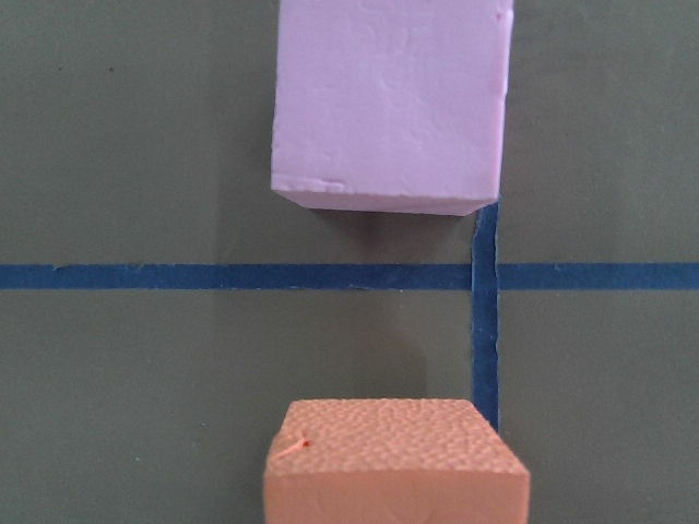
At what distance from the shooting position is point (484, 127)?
0.128 m

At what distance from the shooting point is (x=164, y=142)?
7.52 inches

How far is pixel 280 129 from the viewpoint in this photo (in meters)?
0.130

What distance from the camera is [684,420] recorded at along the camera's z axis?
0.183 m

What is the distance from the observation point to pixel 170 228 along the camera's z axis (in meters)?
0.191

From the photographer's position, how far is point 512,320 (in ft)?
0.606

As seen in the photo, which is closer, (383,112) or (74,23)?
(383,112)

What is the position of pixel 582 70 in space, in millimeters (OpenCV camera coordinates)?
(84, -70, 183)

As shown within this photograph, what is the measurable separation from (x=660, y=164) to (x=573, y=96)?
0.129ft

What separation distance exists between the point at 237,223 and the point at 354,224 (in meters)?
0.044

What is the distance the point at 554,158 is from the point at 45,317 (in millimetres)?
199

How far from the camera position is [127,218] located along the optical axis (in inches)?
7.56

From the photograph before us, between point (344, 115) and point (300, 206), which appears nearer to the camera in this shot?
point (344, 115)

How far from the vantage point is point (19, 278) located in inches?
7.64

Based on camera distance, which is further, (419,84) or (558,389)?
(558,389)

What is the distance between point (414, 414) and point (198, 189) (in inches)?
4.46

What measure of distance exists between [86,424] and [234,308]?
0.073m

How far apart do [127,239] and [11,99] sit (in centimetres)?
7.1

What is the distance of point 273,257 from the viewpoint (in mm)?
189

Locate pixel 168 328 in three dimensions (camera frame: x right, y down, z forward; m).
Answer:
(-0.068, 0.024, 0.192)

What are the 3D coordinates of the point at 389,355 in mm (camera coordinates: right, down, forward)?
(15, 33, 187)
